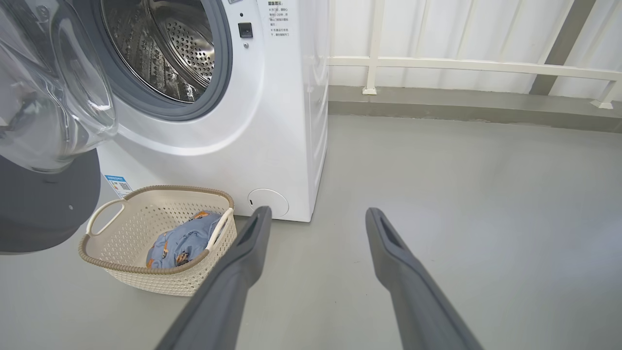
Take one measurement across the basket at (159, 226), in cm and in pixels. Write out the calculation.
Real span ≈ 24.1 cm
Endpoints: (151, 291), (165, 185)
Span in pixels = √((165 - 151)² + (291 - 185)²) = 107 px
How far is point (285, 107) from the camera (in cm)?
43.4
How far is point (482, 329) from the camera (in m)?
0.426
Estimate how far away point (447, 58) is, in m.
1.095
